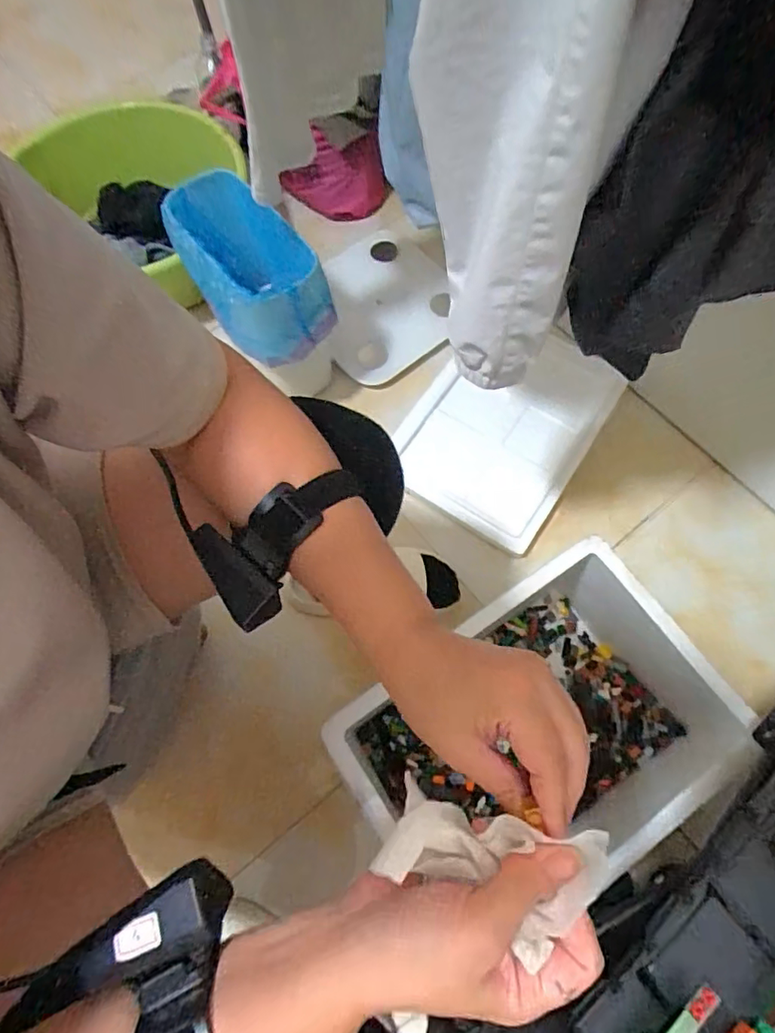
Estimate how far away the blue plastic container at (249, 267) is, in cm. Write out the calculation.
Opposite edges: (197, 176), (306, 356)
Real span ≈ 32.0 cm
Apparent span = √((306 − 197)² + (356 − 176)²) = 210 px
Focal length ≈ 540 px
Distance from the camera = focal length × real span / apparent span = 540 × 32.0 / 210 = 82.3 cm
